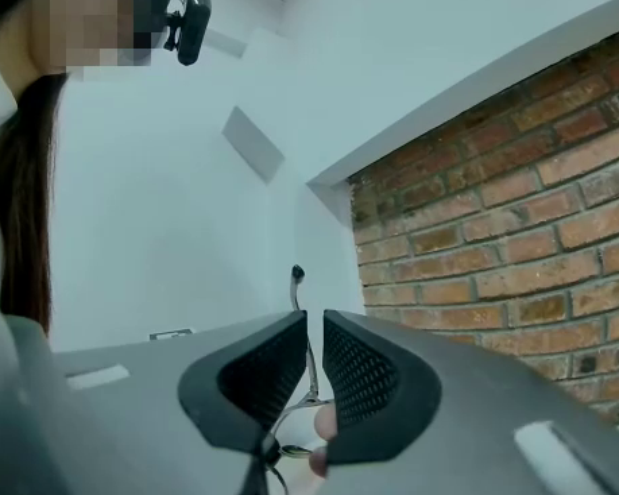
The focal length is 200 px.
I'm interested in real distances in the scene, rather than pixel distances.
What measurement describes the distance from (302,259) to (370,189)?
0.931 feet

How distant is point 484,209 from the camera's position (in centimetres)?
32.0

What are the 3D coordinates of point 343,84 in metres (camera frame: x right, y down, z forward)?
(0.084, -0.413, 0.410)

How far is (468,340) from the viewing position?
34.5 centimetres

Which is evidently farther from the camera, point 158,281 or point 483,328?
point 158,281

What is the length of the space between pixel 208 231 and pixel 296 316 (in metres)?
0.53

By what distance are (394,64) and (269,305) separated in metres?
0.69

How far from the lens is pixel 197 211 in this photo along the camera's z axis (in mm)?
542

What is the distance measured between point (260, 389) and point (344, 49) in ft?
2.27

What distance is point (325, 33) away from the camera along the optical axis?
1.499 ft

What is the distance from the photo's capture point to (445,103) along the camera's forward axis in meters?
0.26

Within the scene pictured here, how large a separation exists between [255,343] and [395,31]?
0.58m

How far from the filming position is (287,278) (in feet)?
1.76

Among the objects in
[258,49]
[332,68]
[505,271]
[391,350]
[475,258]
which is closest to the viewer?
[391,350]

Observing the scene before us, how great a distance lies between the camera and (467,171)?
0.34 metres

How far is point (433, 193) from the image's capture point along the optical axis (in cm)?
40.9

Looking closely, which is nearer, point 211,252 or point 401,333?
point 401,333

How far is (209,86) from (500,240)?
3.378 ft

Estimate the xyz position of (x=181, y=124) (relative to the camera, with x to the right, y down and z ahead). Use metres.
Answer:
(-0.439, -0.392, 0.539)

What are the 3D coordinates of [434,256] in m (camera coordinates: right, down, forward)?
(0.280, 0.029, 0.413)

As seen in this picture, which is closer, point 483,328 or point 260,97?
point 483,328

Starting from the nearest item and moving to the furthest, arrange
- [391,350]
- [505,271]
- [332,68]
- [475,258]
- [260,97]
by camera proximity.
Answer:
[391,350] < [505,271] < [475,258] < [332,68] < [260,97]

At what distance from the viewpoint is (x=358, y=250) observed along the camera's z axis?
0.60 m
